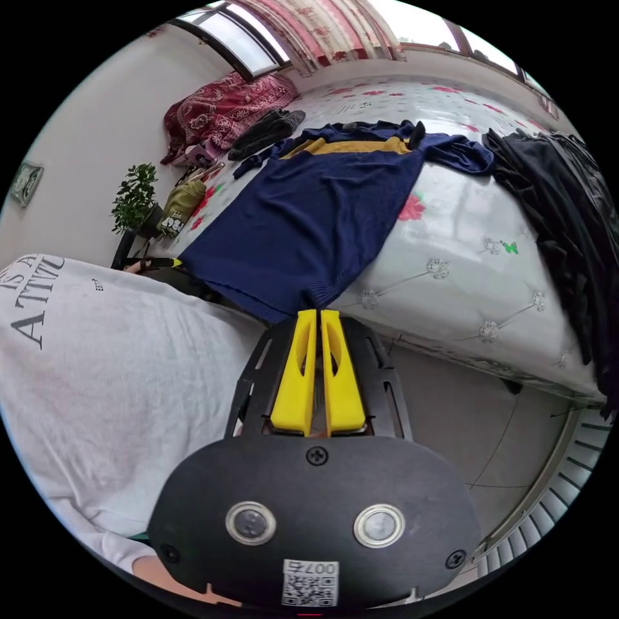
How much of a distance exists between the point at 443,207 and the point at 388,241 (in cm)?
16.5

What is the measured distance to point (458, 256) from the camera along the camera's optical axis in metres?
0.254

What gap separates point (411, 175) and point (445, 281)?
299 millimetres

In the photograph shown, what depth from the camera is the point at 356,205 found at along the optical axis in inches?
13.99

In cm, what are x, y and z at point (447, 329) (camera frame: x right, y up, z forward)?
(23.8, -2.4, 26.3)

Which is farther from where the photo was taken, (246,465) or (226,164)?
(226,164)

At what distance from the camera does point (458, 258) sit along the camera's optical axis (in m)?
0.254

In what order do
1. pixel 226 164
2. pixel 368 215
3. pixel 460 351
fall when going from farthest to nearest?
pixel 226 164 > pixel 368 215 > pixel 460 351

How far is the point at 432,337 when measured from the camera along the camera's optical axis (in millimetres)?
288

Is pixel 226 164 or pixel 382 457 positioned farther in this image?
pixel 226 164

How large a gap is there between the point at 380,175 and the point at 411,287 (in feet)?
1.010

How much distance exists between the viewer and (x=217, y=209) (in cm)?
70.5

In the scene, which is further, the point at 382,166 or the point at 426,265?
the point at 382,166

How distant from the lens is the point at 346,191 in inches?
14.66

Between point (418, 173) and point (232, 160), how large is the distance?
111.6 cm

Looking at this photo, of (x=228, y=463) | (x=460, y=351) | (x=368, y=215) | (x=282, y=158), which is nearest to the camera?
(x=228, y=463)

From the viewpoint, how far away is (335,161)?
0.420 metres

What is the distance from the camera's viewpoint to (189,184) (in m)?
0.762

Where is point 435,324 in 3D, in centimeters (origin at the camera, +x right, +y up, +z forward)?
(21.7, -1.5, 27.1)

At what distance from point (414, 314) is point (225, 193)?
3.202ft

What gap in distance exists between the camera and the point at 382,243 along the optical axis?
0.321 m

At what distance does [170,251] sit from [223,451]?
1174 mm

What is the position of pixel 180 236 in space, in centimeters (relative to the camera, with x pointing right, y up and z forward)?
(-73.3, 45.0, 81.1)
